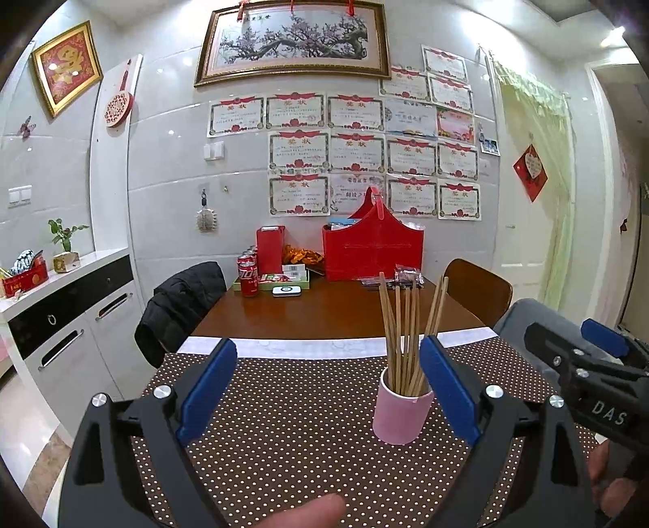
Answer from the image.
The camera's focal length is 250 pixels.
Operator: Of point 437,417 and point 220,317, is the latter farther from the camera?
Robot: yep
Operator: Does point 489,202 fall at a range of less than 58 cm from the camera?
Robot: nope
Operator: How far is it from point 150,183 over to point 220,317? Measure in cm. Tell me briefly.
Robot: Just about 89.6 cm.
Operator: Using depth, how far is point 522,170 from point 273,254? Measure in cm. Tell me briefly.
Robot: My estimate is 166.8 cm.
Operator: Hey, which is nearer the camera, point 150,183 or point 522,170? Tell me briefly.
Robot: Should be point 150,183.
